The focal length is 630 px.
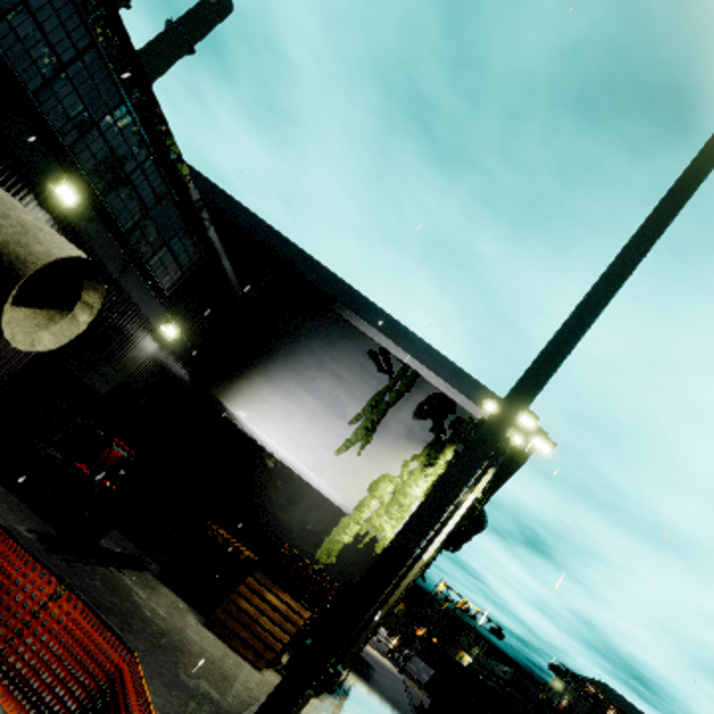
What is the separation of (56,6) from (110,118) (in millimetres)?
2176

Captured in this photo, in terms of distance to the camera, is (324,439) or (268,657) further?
(324,439)

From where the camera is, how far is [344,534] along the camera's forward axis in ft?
65.5

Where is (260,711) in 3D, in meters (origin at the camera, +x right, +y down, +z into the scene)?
(-0.59, 2.18, 3.72)

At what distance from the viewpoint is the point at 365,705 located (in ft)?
70.0

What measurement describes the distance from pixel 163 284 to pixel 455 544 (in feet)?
78.1

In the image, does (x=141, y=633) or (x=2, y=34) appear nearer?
(x=2, y=34)

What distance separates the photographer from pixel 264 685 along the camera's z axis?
14.6 m

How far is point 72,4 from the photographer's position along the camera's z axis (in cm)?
1145

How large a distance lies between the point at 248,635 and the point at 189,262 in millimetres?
9847

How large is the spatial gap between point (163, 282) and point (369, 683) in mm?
20709

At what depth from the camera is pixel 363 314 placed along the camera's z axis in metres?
22.0

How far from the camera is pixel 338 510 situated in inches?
959

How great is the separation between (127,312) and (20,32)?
6884mm

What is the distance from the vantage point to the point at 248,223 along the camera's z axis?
23482 mm

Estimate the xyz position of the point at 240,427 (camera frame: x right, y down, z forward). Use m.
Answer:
(-4.40, 2.90, 25.29)

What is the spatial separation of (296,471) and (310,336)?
5.31 m

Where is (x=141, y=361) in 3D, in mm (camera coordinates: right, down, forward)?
(-5822, 295, 18533)

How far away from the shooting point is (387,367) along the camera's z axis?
22.2m

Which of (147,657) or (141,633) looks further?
(141,633)

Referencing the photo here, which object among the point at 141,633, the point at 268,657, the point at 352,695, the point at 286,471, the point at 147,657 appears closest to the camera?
the point at 147,657

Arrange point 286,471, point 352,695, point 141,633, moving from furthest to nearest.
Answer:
1. point 286,471
2. point 352,695
3. point 141,633

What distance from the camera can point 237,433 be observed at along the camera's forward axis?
25.8 m
